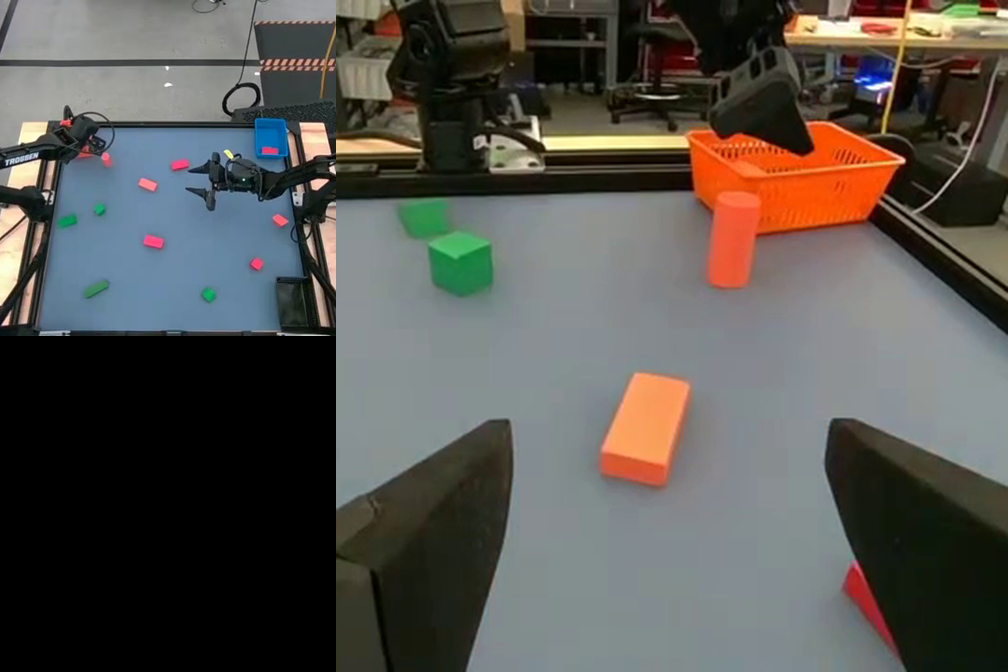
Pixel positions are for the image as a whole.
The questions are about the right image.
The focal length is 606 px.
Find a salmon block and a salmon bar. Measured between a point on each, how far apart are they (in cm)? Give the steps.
Salmon block: pixel (646, 426), depth ~ 27.7 cm
Salmon bar: pixel (732, 240), depth ~ 40.0 cm
Difference across the image ~ 12.4 cm
Depth difference = 40.0 - 27.7 = 12.3 cm
Distance = sqrt(difference across the image**2 + depth difference**2) = sqrt(12.4**2 + 12.3**2) = 17.5 cm
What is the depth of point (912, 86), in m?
3.583
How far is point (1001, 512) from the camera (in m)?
0.069
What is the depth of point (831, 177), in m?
0.478
